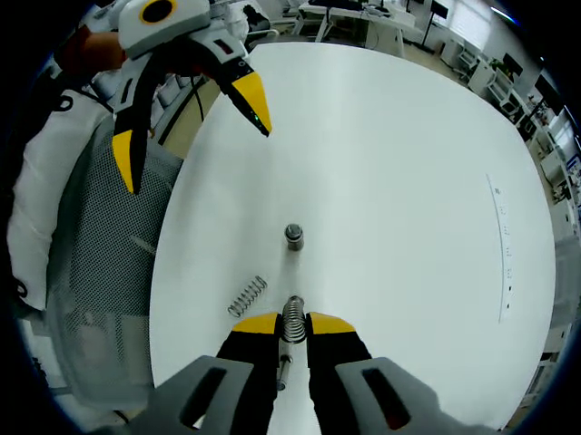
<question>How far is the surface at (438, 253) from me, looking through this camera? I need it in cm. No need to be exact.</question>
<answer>Measured from the camera, the surface at (438, 253) is 20 cm away.</answer>
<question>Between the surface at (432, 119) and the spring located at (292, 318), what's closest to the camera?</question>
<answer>Between the surface at (432, 119) and the spring located at (292, 318), the one that comes first in depth is the spring located at (292, 318).</answer>
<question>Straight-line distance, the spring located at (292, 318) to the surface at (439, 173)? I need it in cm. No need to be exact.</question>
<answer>The surface at (439, 173) lies at a distance from the spring located at (292, 318) of about 30 cm.</answer>
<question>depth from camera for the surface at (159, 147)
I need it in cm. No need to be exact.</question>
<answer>From the lens, the surface at (159, 147) is about 23 cm away.</answer>
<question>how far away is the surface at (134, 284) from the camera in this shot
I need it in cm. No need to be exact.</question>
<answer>Judging by eye, the surface at (134, 284) is 21 cm from the camera.</answer>
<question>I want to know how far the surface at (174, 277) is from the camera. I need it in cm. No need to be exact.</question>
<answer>The surface at (174, 277) is at a depth of 21 cm.</answer>
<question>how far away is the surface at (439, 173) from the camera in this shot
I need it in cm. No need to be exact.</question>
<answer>Measured from the camera, the surface at (439, 173) is 23 cm away.</answer>
